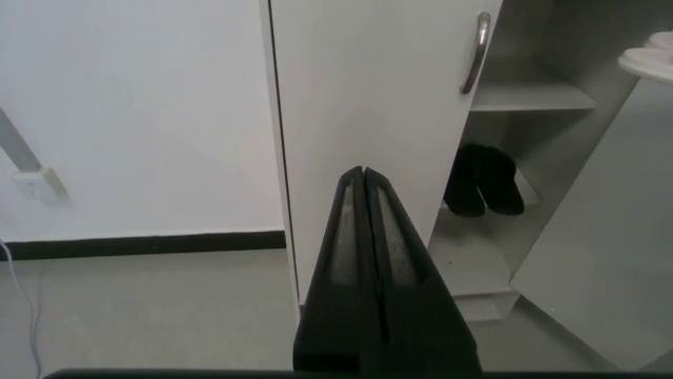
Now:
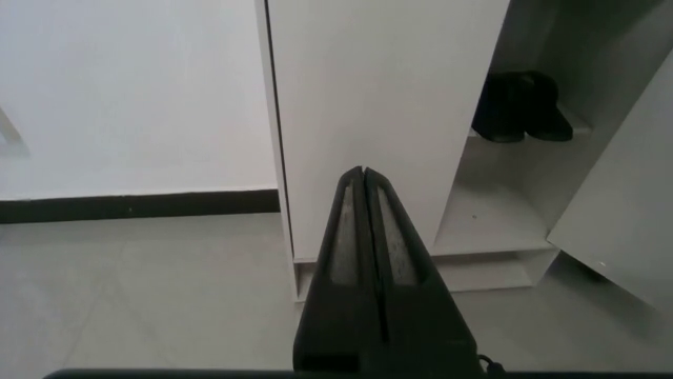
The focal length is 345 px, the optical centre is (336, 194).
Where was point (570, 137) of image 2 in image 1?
[521, 211]
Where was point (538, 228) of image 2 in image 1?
[504, 274]
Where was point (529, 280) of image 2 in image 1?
[498, 314]
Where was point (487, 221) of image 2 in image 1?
[461, 266]
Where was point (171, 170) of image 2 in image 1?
[193, 215]
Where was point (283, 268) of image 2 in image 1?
[288, 302]
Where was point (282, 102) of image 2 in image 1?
[292, 203]
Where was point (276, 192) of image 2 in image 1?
[282, 229]
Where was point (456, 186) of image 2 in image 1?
[437, 233]
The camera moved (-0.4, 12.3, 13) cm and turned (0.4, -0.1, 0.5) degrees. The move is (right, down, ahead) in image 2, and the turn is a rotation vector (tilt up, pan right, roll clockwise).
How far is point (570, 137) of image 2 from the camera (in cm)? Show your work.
Match in image 1: (521, 211)
Lens distortion: small
Without the rotation = (521, 211) rotated by (-0.4, 0.1, -0.5) degrees = (522, 212)
Shift in y = 212 - 137 = 75 px
Pixels from centre = 212 - 194 = 18 px
Depth = (focal length * move down - pixels from centre * move ahead) / shift = (345 * 12.3 - 18 * 13) / 75 = (4243.5 - 234) / 75 = 4009.5 / 75 = 53.5 cm
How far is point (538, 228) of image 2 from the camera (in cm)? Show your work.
Match in image 1: (504, 274)
Lens distortion: small
Without the rotation = (504, 274) rotated by (-0.4, 0.1, -0.5) degrees = (506, 275)
Shift in y = 275 - 228 = 47 px
Pixels from centre = 275 - 194 = 81 px
Depth = (focal length * move down - pixels from centre * move ahead) / shift = (345 * 12.3 - 81 * 13) / 47 = (4243.5 - 1053) / 47 = 3190.5 / 47 = 67.9 cm
